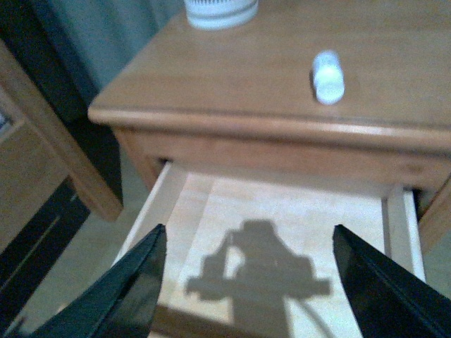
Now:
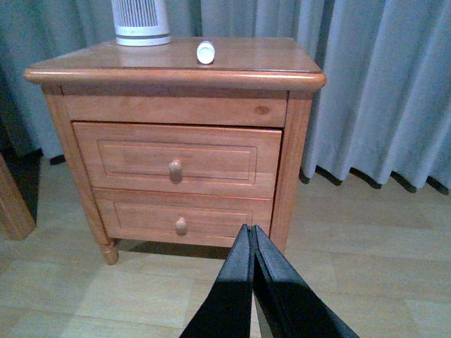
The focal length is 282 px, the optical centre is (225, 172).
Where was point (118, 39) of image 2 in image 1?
[190, 20]
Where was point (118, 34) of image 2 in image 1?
[190, 12]
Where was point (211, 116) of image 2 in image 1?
[327, 168]
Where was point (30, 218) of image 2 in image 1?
[115, 198]
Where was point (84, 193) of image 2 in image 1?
hidden
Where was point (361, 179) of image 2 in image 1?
out of view
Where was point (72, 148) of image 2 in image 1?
[149, 177]
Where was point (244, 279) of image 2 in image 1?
on the gripper
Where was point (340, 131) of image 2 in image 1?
out of view
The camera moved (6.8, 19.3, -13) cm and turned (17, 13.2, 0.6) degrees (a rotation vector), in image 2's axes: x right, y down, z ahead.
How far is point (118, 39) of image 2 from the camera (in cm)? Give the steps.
In image 1: (190, 20)
Lens distortion: small
With the camera's turn undone = (190, 20) rotated by (-17, -13.2, -0.6) degrees = (127, 111)
Disparity in y = 111 − 39 = 72 px
Pixels from centre = 111 − 172 = -61 px
Depth = (focal length × move down − pixels from centre × move ahead) ÷ disparity = (282 × 19.3 − (-61) × (-13)) ÷ 72 = (5442.6 − 793) ÷ 72 = 4649.6 ÷ 72 = 64.6 cm
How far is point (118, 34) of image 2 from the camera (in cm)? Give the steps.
In image 1: (190, 12)
Lens distortion: small
With the camera's turn undone = (190, 12) rotated by (-17, -13.2, -0.6) degrees = (127, 105)
Disparity in y = 105 − 34 = 71 px
Pixels from centre = 105 − 172 = -67 px
Depth = (focal length × move down − pixels from centre × move ahead) ÷ disparity = (282 × 19.3 − (-67) × (-13)) ÷ 71 = (5442.6 − 871) ÷ 71 = 4571.6 ÷ 71 = 64.4 cm
